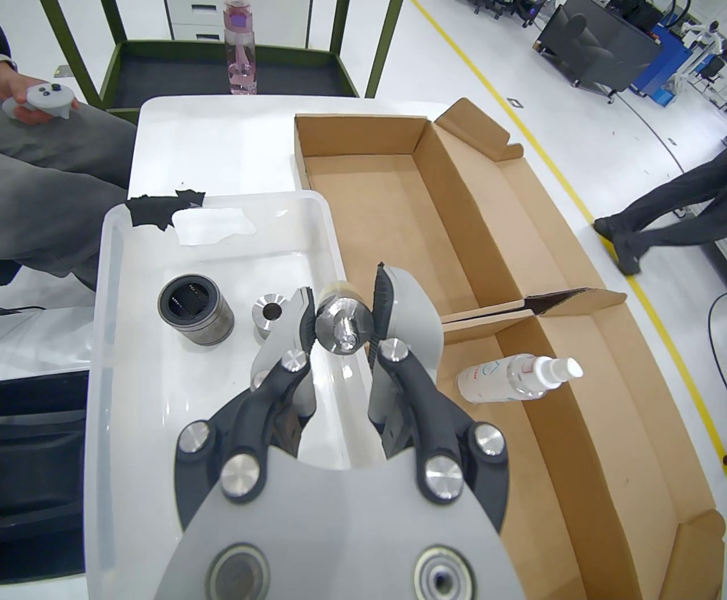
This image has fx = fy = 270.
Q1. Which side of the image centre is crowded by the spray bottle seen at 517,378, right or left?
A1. right

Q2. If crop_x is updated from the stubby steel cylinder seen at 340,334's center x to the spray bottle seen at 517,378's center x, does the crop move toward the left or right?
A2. right

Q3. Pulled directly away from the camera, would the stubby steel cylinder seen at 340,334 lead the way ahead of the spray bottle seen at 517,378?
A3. no

